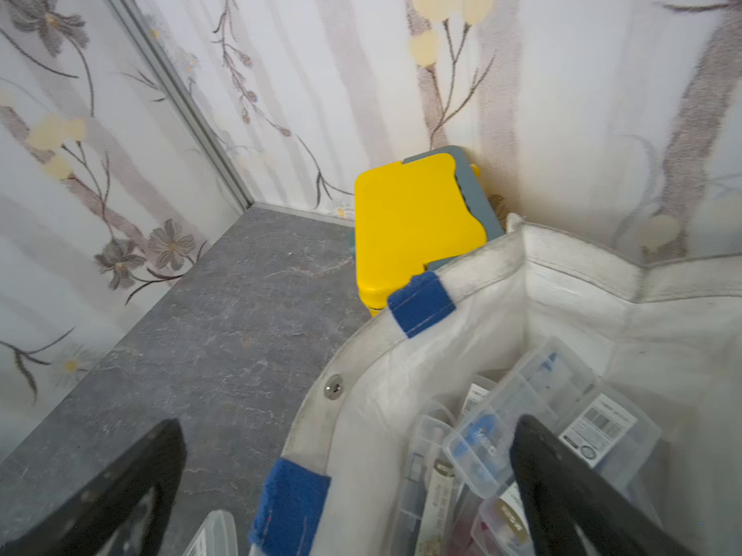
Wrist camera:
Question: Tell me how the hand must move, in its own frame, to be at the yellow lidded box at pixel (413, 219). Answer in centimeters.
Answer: 8.2 cm to the right, 5.5 cm down, 30.1 cm forward

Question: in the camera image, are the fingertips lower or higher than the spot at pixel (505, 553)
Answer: Higher

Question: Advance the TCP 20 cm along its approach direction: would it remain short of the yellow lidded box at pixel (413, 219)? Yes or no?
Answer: Yes

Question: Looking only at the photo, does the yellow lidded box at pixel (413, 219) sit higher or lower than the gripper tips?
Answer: Higher

